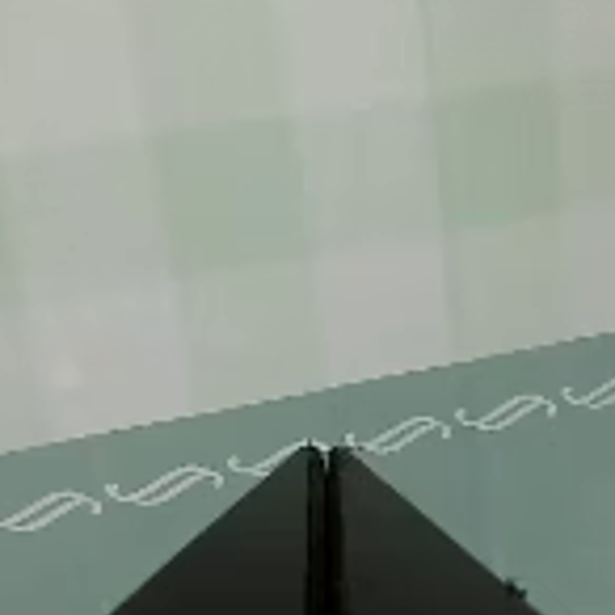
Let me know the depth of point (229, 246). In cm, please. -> 28.2 cm
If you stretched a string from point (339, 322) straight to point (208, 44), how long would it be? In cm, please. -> 8.5 cm
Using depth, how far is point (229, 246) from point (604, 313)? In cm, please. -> 11.9 cm
